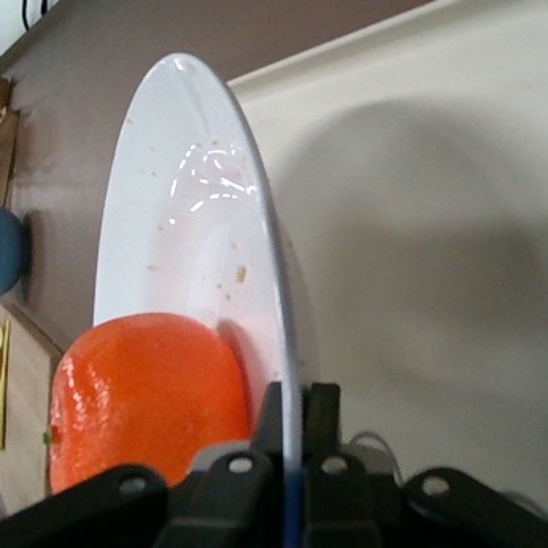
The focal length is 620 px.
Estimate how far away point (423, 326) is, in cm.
21.1
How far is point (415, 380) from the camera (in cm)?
21.2
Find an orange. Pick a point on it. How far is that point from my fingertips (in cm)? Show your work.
Where the fingertips would meet: pixel (306, 421), depth ≈ 16.4 cm
Orange: pixel (150, 389), depth ≈ 18.4 cm
Ahead = object depth - fingertip depth = 18.4 - 16.4 = 2.0 cm
Right of the fingertips ≈ -4.8 cm
Down from the fingertips ≈ -0.2 cm
Distance = √(ahead² + right² + down²) = √(2.0² + (-4.8)² + (-0.2)²) = 5.2 cm
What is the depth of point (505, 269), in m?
0.184
